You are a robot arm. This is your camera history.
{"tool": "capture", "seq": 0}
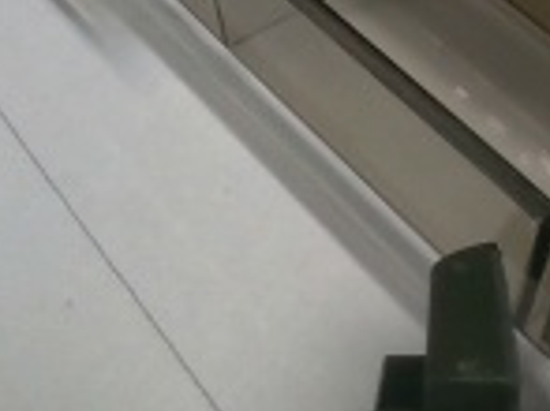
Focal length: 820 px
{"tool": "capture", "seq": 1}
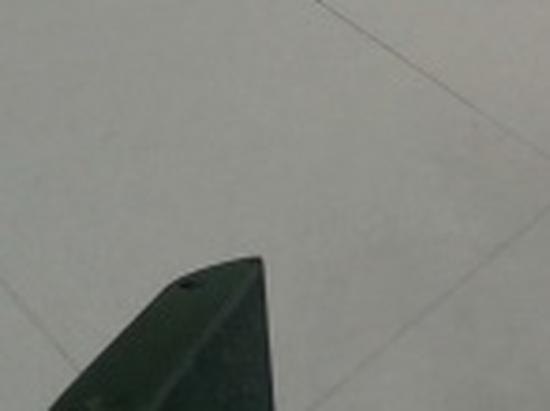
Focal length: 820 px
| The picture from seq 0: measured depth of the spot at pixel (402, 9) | 15.6 centimetres |
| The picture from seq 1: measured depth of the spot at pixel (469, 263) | 14.7 centimetres |
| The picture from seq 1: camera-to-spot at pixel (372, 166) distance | 16.5 centimetres |
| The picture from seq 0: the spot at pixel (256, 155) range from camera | 14.2 centimetres |
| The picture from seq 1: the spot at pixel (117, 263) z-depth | 15.8 centimetres |
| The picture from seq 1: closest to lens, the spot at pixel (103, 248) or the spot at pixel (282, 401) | the spot at pixel (282, 401) |
